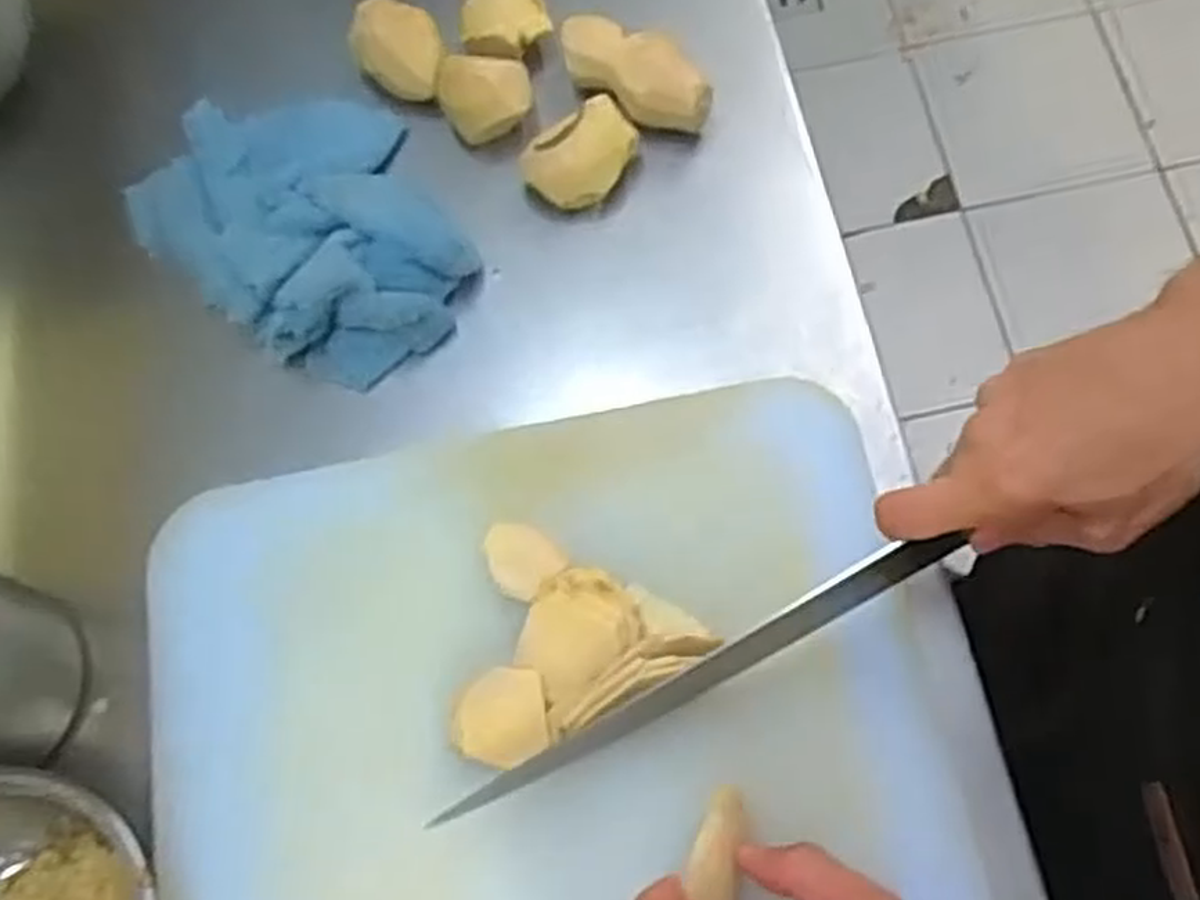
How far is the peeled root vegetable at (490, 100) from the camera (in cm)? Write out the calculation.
Opposite edges: (436, 100), (533, 100)
Actual size ≈ 5.4 cm
Size in the image = 533 - 436 = 97 px
Focal length ≈ 1030 px
Depth = focal length * actual size / size in the image = 1030 * 5.4 / 97 = 57.3 cm
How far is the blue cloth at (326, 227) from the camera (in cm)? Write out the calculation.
Opposite edges: (183, 116), (455, 329)
Actual size ≈ 18.5 cm
Size in the image = sqrt((455 - 183)^2 + (329 - 116)^2) = 345 px
Depth = focal length * actual size / size in the image = 1030 * 18.5 / 345 = 55.2 cm
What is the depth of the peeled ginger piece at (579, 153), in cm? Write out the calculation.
Opposite edges: (537, 197), (631, 122)
Actual size ≈ 6.6 cm
Size in the image = sqrt((631 - 537)^2 + (197 - 122)^2) = 120 px
Depth = focal length * actual size / size in the image = 1030 * 6.6 / 120 = 56.6 cm
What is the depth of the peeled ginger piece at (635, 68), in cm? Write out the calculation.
Opposite edges: (560, 24), (709, 114)
Actual size ≈ 9.7 cm
Size in the image = sqrt((709 - 560)^2 + (114 - 24)^2) = 174 px
Depth = focal length * actual size / size in the image = 1030 * 9.7 / 174 = 57.4 cm
